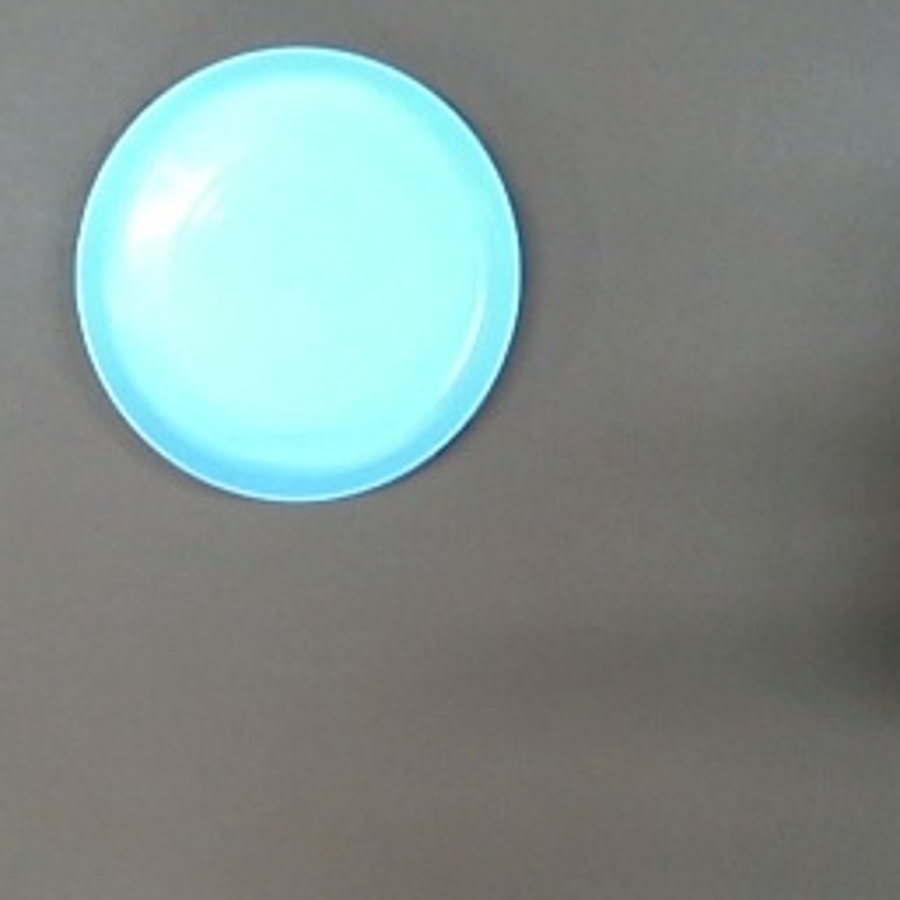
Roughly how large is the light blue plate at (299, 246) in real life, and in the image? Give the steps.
Real size ≈ 18.3 cm
Edges: (299, 50), (299, 499)
Apparent size = 499 − 50 = 449 px
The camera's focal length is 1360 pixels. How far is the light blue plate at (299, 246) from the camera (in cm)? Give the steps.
Depth = focal length × real size / apparent size = 1360 × 18.3 / 449 = 55.4 cm
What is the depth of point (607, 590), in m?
0.603
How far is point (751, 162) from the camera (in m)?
0.561
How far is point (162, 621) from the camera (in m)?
0.616
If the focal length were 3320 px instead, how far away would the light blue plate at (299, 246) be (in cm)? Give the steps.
Depth = focal length × real size / apparent size = 3320 × 18.3 / 449 = 135.3 cm
